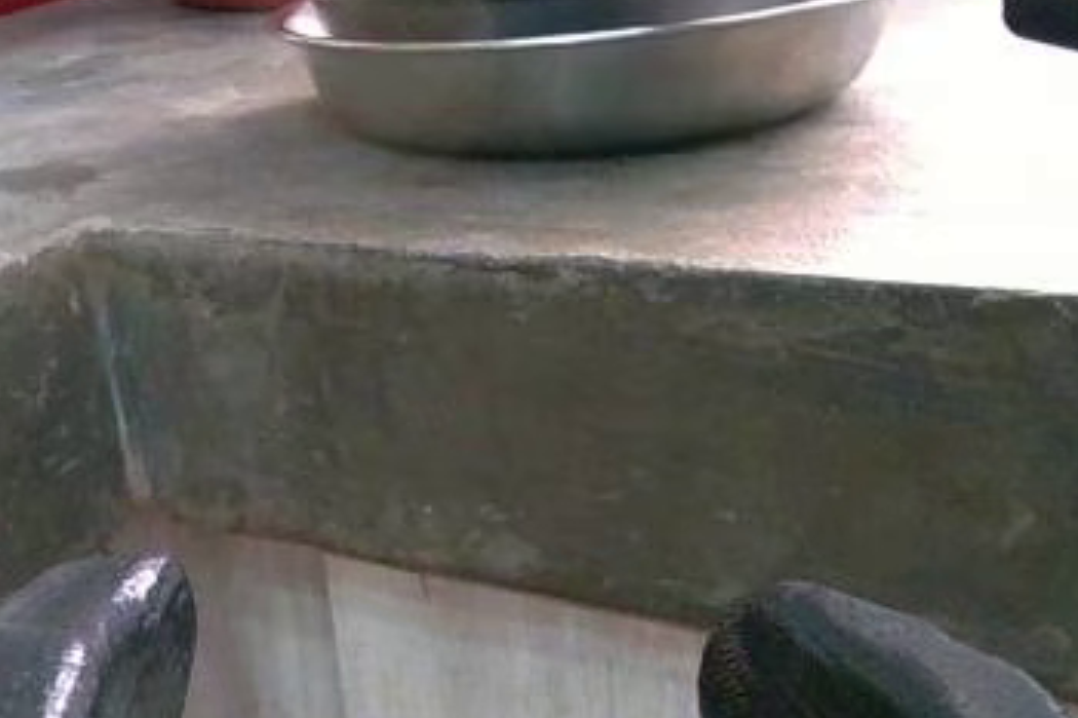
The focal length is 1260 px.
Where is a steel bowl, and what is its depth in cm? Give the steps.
Position in the image: (716, 75)
Endpoints: (323, 95), (879, 28)
Span in pixels = √((879 − 323)² + (95 − 28)²) = 560 px
Physical span ≈ 13.3 cm
Distance from the camera = focal length × physical span / span in pixels = 1260 × 13.3 / 560 = 29.9 cm
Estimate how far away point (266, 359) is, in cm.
27.8
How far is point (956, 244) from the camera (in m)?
0.222
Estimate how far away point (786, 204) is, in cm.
25.3
